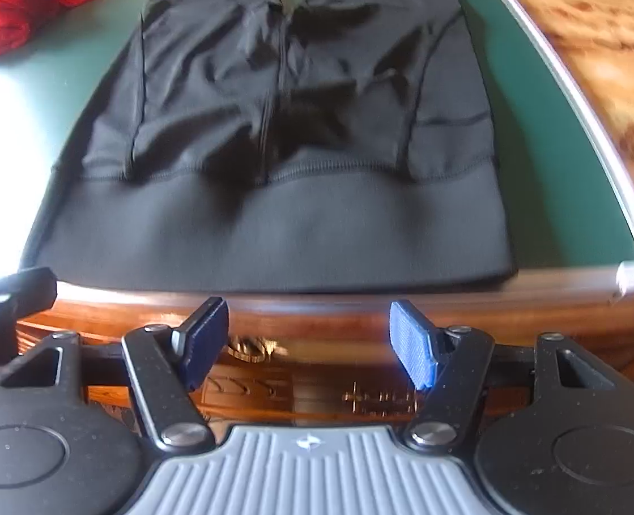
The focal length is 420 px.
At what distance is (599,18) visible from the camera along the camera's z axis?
0.414m

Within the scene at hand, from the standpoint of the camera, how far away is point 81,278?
8.39 inches

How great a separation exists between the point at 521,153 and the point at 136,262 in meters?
0.256

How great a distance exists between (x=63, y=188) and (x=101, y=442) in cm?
24.4

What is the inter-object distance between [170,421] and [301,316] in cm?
15.4

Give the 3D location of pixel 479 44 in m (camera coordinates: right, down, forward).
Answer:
(0.149, -0.192, 0.328)

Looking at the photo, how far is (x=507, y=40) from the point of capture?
34.1 centimetres

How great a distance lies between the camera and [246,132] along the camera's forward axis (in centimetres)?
24.6

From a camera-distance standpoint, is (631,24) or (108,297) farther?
(631,24)

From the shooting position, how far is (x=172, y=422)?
0.062 meters

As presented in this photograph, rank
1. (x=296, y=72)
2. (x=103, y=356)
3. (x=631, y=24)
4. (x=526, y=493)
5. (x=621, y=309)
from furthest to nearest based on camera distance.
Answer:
(x=631, y=24) → (x=296, y=72) → (x=621, y=309) → (x=103, y=356) → (x=526, y=493)

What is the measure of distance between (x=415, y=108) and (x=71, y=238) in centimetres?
23.6

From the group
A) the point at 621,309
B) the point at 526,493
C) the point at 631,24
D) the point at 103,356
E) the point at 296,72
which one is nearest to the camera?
the point at 526,493

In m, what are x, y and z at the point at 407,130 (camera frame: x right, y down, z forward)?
(0.057, -0.079, 0.253)

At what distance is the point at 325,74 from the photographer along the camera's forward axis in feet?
0.945

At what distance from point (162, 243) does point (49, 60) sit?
0.324 m

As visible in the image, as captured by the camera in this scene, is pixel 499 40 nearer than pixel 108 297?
No

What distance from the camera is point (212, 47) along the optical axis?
1.064 feet

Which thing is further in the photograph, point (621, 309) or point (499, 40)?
point (499, 40)

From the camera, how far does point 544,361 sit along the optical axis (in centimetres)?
7.8

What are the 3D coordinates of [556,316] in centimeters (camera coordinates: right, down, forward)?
(13.5, 3.5, 21.1)

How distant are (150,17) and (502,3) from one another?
1.285 feet

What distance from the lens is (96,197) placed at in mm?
240
